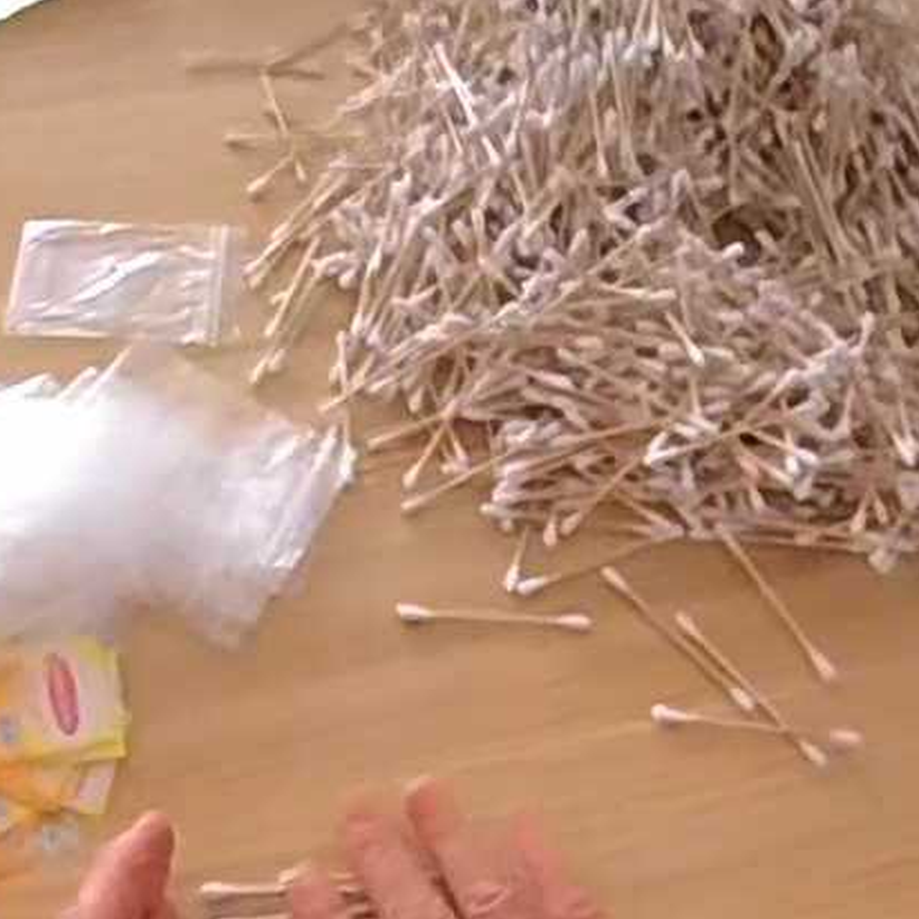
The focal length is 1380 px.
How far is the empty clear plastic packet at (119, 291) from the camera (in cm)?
58.6
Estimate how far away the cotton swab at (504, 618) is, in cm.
49.9
